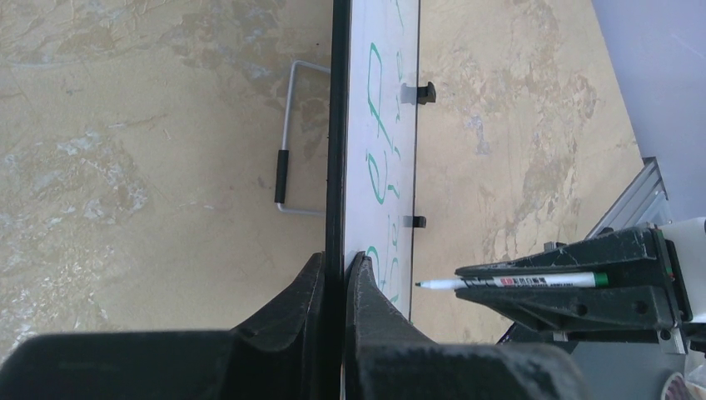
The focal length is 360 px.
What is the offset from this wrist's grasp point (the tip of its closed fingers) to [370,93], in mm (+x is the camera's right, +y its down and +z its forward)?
(13, -72, 9)

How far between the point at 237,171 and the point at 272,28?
146 millimetres

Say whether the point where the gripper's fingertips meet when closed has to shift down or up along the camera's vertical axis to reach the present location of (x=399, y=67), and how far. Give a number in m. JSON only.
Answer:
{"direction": "up", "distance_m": 0.117}

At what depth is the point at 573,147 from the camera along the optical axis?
0.58m

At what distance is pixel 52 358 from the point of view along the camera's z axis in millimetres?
33

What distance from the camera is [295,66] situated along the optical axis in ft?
1.19

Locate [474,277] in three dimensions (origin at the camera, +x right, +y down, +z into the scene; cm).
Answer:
(8.7, 5.5, 26.7)

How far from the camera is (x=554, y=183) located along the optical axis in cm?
55.7

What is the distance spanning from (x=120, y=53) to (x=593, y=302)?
0.40 m

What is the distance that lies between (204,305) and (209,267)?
3.5 centimetres

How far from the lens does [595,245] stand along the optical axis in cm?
23.4

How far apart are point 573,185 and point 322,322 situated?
60.3cm

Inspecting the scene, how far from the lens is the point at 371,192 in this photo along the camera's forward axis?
0.17 meters

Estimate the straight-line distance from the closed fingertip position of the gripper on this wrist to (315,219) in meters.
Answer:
0.23

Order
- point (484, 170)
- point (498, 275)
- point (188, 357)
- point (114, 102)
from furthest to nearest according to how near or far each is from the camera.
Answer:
point (484, 170), point (114, 102), point (498, 275), point (188, 357)

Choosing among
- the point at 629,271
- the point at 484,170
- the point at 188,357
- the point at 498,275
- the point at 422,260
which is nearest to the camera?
the point at 188,357

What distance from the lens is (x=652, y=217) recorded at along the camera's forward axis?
680 mm

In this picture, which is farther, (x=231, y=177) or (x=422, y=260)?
(x=422, y=260)

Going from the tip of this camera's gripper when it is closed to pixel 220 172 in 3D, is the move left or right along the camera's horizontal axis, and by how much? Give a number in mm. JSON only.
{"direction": "left", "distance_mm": 121}

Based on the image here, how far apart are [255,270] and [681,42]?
0.71 metres

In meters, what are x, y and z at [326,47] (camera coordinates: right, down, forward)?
(-0.034, -0.165, 0.378)

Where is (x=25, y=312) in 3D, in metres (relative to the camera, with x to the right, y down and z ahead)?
(-0.256, 0.084, 0.272)

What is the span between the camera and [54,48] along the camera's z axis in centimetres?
27.6

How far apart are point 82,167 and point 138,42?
115 mm

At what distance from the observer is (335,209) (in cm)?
12.0

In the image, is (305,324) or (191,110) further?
(191,110)

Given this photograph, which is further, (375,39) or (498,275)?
(498,275)
